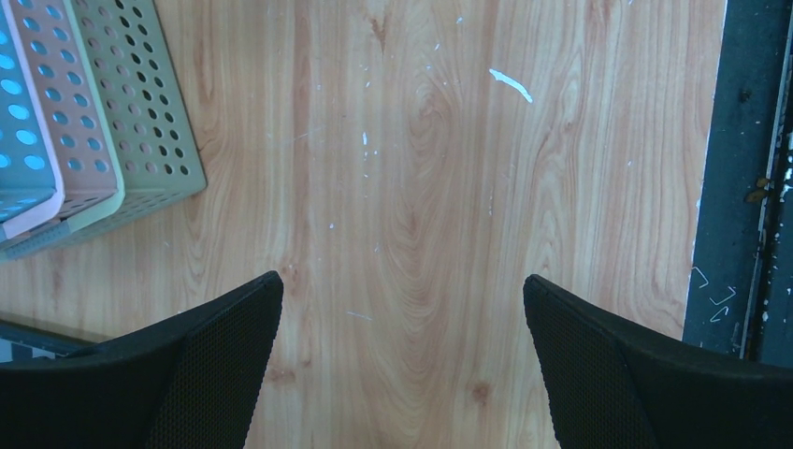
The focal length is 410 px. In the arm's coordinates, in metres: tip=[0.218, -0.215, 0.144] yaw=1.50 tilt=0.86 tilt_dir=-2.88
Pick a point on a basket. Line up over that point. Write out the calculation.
Basket: at (122, 47)
Spot straight below the gripper: (474, 243)
Offset right in the image ≈ -0.250 m
Offset up in the image ≈ 0.139 m
Image right, in the arm's axes = (cos(yaw), sin(yaw)) = (cos(1.50), sin(1.50)) = (0.071, 0.997)
Image up, in the arm's axes = (-sin(yaw), cos(yaw)) = (-0.997, 0.071)
Move = offset right × image right + offset up × image up = -0.250 × (0.071, 0.997) + 0.139 × (-0.997, 0.071) = (-0.156, -0.239) m
New position = tip + move = (0.218, -0.215) + (-0.156, -0.239) = (0.062, -0.454) m
Distance to move = √((-0.156)² + (-0.239)²) = 0.285 m
Lined up already (within 0.02 m)? 0.285 ≥ 0.02, so no
